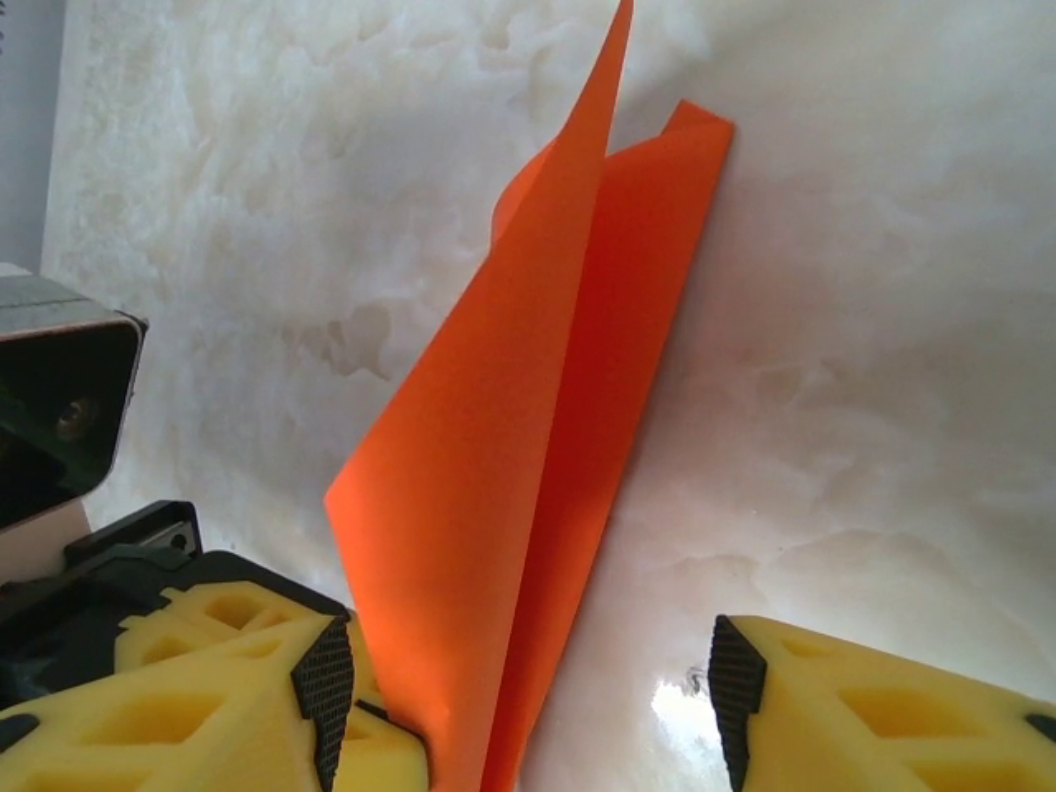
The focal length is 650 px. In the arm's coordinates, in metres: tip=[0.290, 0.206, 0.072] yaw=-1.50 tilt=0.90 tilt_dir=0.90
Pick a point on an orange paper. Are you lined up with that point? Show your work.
Orange paper: pixel (471, 504)
Going straight down, the gripper lands at: (728, 589)
Offset right in the image ≈ -0.019 m
Offset up in the image ≈ 0.020 m
Image right, in the arm's axes = (cos(yaw), sin(yaw)) = (cos(-1.50), sin(-1.50)) = (0.071, -0.997)
Image up, in the arm's axes = (-sin(yaw), cos(yaw)) = (0.997, 0.071)
Move = offset right * image right + offset up * image up = -0.019 * (0.071, -0.997) + 0.020 * (0.997, 0.071) = (0.019, 0.020) m
New position = tip + move = (0.290, 0.206) + (0.019, 0.020) = (0.309, 0.226) m
Length of the move = sqrt(0.019^2 + 0.020^2) = 0.028 m
Lined up (within 0.02 m)? 0.028 >= 0.02, so no
